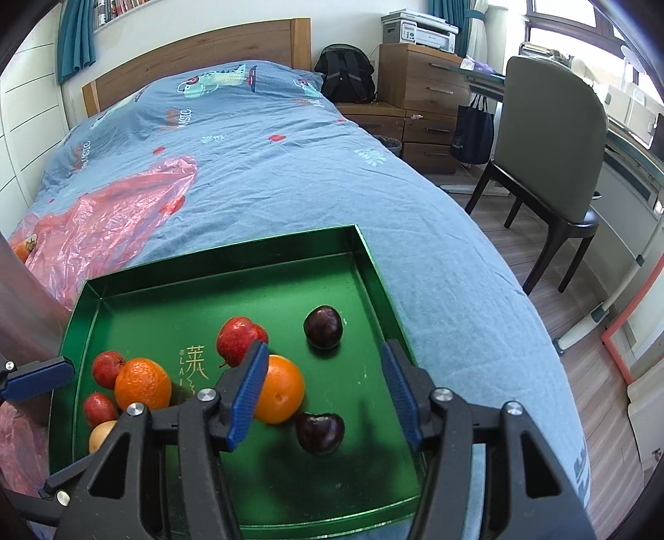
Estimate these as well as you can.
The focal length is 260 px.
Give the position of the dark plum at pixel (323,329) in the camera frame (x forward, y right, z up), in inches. (6.4, 0.0, -1.3)
